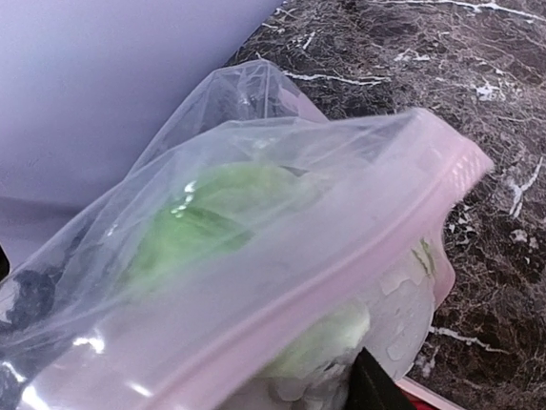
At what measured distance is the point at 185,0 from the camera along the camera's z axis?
0.449m

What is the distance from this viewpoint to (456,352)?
0.217 meters

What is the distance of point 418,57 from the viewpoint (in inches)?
13.35

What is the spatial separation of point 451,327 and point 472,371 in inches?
1.66

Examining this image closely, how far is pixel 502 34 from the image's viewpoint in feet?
0.959

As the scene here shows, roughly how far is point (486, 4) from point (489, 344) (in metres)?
0.414

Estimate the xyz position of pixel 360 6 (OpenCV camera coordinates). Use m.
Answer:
(0.134, -0.301, 0.421)

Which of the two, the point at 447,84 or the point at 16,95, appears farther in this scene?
the point at 16,95

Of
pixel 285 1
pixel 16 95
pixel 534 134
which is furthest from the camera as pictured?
pixel 285 1

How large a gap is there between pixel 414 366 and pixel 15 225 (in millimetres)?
599

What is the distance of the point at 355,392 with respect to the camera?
0.079 metres

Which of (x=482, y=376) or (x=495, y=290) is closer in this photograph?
(x=482, y=376)

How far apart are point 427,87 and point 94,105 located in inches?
18.45

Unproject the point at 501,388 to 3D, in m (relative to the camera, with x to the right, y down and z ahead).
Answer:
(0.181, 0.146, 0.186)

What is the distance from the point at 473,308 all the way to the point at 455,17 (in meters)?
0.356

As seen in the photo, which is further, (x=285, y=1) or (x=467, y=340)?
(x=285, y=1)

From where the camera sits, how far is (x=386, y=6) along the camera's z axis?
39.7 cm

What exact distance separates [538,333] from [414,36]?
0.360 meters

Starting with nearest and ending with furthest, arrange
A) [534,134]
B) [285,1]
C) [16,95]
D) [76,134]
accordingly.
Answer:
[534,134], [16,95], [76,134], [285,1]

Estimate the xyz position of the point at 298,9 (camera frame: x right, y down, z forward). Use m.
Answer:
(0.044, -0.333, 0.486)

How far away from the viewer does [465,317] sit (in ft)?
0.736

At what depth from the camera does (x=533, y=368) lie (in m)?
0.179

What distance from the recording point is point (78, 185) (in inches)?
19.18
